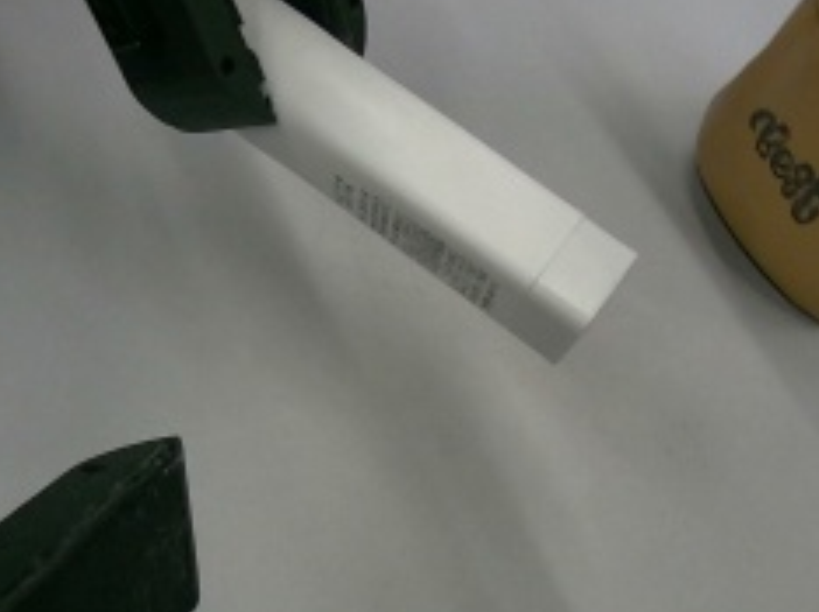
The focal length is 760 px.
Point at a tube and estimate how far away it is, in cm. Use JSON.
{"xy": [488, 229], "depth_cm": 12.7}
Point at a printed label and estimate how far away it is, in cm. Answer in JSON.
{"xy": [421, 246], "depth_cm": 13.4}
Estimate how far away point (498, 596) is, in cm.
16.0
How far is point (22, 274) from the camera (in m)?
0.173
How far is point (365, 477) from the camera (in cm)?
16.7
